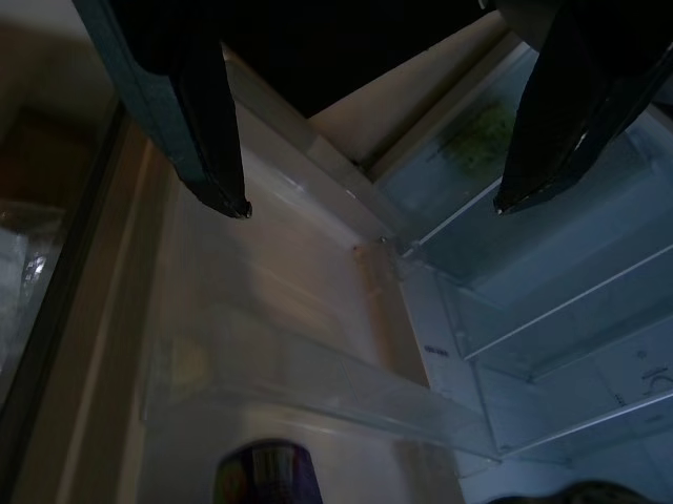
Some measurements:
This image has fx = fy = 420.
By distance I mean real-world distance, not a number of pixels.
distance between the spot at pixel (63, 253) and the spot at pixel (374, 253): 50 cm
the spot at pixel (385, 125) distance from viewpoint: 90 cm
depth reading for the spot at pixel (119, 219): 33 cm
the spot at pixel (374, 253) range from camera: 72 cm
